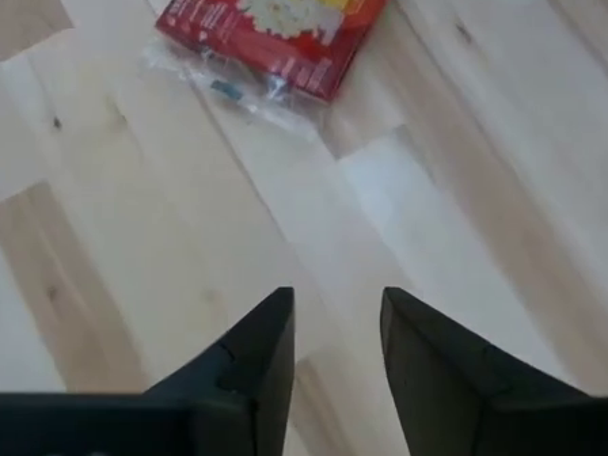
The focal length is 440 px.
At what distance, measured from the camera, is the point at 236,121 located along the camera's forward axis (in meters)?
0.240

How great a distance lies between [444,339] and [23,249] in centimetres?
23.0

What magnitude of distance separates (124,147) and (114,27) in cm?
7.3

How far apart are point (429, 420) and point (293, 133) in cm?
18.5

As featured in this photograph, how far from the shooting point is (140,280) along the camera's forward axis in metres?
0.225

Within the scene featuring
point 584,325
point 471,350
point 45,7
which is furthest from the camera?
point 45,7

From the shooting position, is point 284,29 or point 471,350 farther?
point 284,29

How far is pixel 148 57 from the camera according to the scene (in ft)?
0.807

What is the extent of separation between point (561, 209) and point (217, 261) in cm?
18.0

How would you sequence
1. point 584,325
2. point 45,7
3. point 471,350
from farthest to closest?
point 45,7
point 584,325
point 471,350

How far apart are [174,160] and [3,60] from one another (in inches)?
4.66

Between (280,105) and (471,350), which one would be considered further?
(280,105)

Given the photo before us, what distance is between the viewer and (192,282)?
22.5 centimetres

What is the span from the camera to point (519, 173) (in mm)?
233

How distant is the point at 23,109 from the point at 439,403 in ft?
0.865

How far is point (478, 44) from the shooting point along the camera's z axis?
0.808 feet

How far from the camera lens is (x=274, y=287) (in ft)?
0.736

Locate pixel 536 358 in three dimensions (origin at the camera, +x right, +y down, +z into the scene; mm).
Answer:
(114, 64, 216)

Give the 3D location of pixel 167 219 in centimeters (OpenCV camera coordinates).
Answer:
(-7.2, -0.5, 23.0)

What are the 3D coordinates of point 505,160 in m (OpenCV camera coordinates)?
(0.107, -0.035, 0.235)

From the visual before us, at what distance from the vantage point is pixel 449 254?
22.6 cm

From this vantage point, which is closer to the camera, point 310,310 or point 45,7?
point 310,310

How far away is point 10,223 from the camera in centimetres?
23.1
